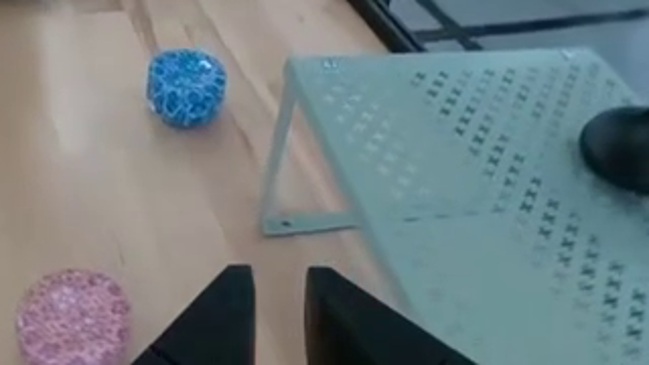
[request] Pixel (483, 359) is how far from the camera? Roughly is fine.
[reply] 27 cm
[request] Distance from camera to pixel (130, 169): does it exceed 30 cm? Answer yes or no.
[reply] yes
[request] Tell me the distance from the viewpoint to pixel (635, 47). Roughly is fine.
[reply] 266 cm
